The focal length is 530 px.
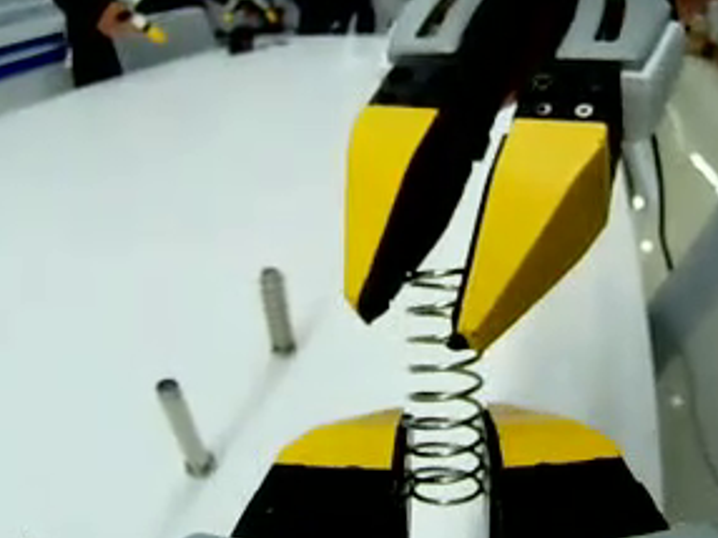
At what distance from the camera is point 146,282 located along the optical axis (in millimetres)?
404

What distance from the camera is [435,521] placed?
0.733 ft

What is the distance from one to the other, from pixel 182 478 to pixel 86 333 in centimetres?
15.6

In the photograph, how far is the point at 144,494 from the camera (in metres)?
0.239

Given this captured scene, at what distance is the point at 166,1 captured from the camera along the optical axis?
4.415 feet

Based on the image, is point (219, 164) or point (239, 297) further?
point (219, 164)

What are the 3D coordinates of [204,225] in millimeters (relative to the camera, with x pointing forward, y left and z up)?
(489, 146, 37)

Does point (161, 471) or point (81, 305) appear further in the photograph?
point (81, 305)

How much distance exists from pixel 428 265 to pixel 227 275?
0.157 m

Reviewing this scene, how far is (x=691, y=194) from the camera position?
2.022 meters

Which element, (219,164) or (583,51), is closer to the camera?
(583,51)

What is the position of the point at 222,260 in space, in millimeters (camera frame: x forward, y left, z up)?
(434, 114, 4)

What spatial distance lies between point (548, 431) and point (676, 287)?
0.966 ft

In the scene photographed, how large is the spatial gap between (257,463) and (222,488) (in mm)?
24

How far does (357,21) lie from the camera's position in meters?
1.997

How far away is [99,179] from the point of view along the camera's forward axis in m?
0.603

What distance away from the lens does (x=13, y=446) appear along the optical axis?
0.834 ft
